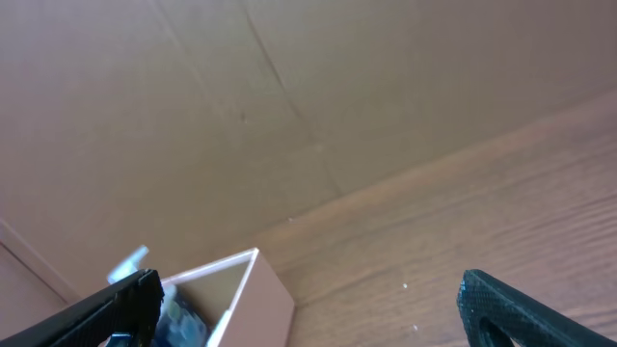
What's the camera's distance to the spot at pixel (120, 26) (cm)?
About 56.7 cm.

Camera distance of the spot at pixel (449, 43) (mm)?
The spot at pixel (449, 43) sits about 520 mm away.

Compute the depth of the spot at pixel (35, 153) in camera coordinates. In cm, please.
The camera is 70.5 cm from the spot at pixel (35, 153).

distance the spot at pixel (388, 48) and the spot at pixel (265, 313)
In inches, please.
Estimated: 17.9 in.

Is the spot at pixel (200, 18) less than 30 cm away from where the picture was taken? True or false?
false

